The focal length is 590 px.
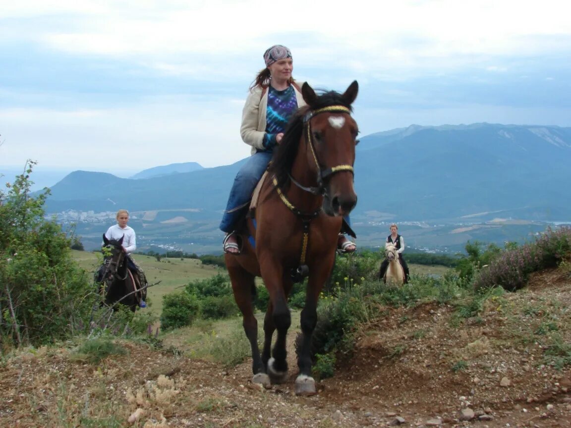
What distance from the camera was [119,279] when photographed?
12.1 m

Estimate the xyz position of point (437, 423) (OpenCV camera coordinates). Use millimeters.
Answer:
(1278, 1766, 4992)

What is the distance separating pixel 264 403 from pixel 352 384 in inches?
50.7

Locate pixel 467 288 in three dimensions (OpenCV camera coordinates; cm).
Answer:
(296, 121, 966)

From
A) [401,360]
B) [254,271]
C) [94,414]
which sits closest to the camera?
[94,414]

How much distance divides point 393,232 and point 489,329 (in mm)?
9658

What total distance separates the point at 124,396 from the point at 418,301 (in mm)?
3773

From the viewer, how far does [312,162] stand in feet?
19.1

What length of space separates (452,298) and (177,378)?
3.46 metres

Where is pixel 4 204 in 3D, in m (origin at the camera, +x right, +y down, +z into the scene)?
(-4.27, -0.15, 9.02)

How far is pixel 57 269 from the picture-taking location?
8438 mm

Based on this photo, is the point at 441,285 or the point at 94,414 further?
the point at 441,285

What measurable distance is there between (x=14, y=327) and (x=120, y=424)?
3.93 meters

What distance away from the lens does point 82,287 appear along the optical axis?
8727 millimetres

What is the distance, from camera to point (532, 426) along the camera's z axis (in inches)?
183

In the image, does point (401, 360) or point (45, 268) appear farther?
point (45, 268)

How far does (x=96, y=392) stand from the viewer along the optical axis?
568 cm

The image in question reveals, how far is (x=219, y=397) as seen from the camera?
5559 mm

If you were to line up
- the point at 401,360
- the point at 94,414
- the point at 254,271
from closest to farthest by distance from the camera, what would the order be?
the point at 94,414, the point at 401,360, the point at 254,271

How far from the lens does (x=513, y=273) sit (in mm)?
8930

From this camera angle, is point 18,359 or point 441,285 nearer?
point 18,359

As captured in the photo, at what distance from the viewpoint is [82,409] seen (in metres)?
5.18

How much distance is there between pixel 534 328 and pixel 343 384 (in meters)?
2.12
